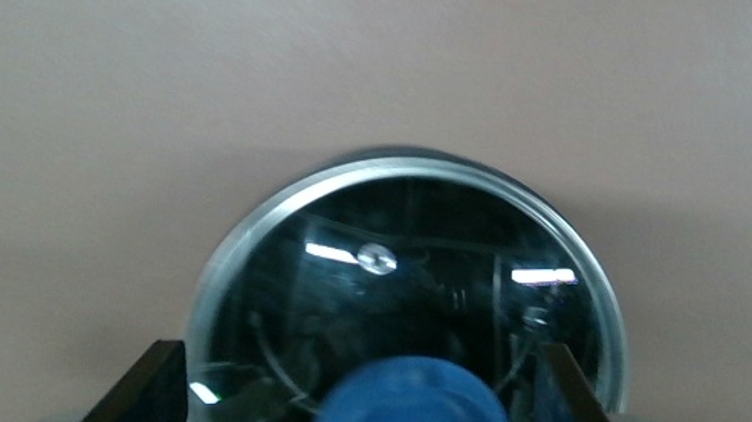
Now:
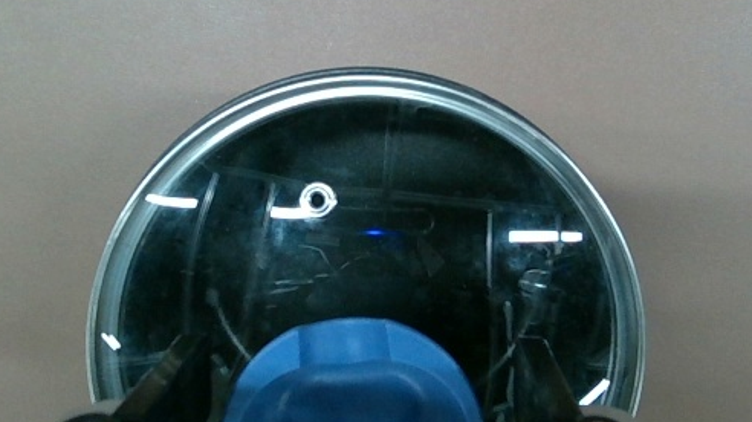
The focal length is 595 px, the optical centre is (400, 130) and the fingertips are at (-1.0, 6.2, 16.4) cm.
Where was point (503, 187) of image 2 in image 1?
[508, 237]
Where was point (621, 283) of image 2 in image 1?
[607, 317]
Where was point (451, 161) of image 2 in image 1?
[466, 217]
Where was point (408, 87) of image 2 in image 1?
[438, 168]
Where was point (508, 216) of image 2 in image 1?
[511, 258]
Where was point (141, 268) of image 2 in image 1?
[226, 308]
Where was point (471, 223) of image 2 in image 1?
[479, 262]
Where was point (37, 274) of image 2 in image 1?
[100, 299]
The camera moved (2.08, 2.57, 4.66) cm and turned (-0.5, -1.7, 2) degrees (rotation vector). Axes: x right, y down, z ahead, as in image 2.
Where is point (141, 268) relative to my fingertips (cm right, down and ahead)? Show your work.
Same point in image 1: (226, 308)
Lens distortion: small
With the camera's turn undone = (226, 308) rotated by (0.5, 1.7, -2) degrees = (252, 307)
Disparity in x = 252 - 141 = 111 px
Pixels from centre = 252 - 400 = -148 px
Depth = (focal length × move right - pixels from centre × move ahead) / disparity = (595 × 2.08 - (-148) × 4.66) / 111 = (1237.6 - (-689.68)) / 111 = 1927.28 / 111 = 17.4 cm
Right of the camera = (x - centre x) × depth / focal length = (141 - 400) × 17.4 / 595 = -7.6 cm
Down from the camera = (y - centre y) × depth / focal length = (268 - 130) × 17.4 / 595 = 4.0 cm
From the fingertips = (right, down, depth) - fingertips = (-7.6, 4.0, 17.4) - (-1.0, 6.2, 16.4) = (-6.6, -2.2, 1.0) cm
Between the fingers? no
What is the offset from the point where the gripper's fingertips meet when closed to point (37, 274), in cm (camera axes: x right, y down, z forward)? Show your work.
Same point in image 1: (100, 299)
Lens distortion: small
With the camera's turn undone = (100, 299) rotated by (0.5, 1.7, -2) degrees = (128, 301)
Disparity in x = 128 - 37 = 91 px
Pixels from centre = 128 - 400 = -272 px
Depth = (focal length × move right - pixels from centre × move ahead) / disparity = (595 × 2.08 - (-272) × 4.66) / 91 = (1237.6 - (-1267.52)) / 91 = 2505.12 / 91 = 27.5 cm
Right of the camera ≈ -17.0 cm
Down from the camera ≈ 6.8 cm
From the fingertips = (right, down, depth) - fingertips = (-17.0, 6.8, 27.5) - (-1.0, 6.2, 16.4) = (-16.0, 0.6, 11.1) cm
Between the fingers? no
